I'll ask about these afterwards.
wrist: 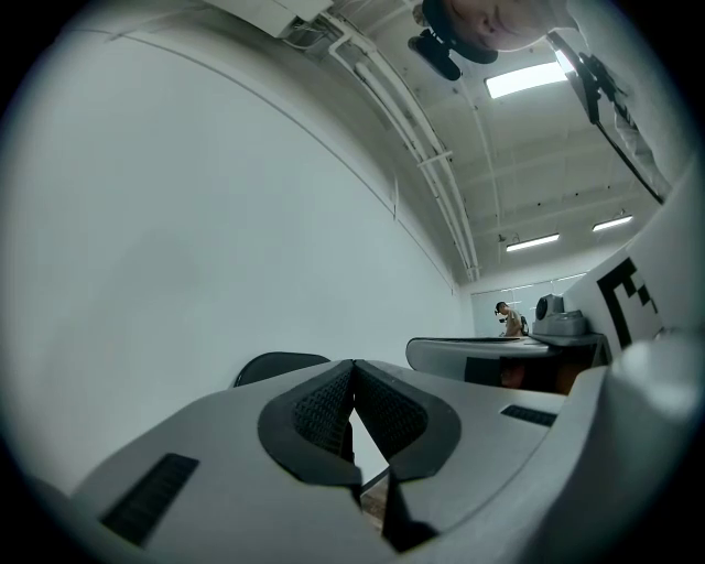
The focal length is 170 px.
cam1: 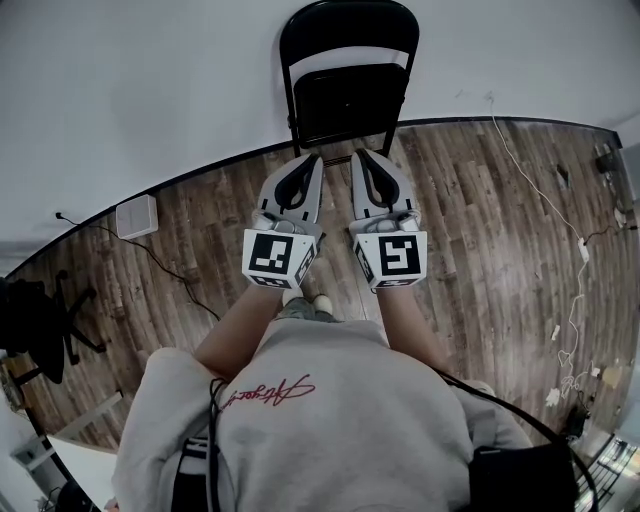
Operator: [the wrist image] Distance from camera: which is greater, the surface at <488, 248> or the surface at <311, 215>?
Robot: surface at <488, 248>
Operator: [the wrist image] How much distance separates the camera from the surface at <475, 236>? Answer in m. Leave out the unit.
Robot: 3.20
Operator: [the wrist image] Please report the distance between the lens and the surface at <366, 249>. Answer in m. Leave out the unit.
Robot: 0.94
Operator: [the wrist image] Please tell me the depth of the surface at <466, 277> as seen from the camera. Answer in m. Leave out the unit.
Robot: 3.50
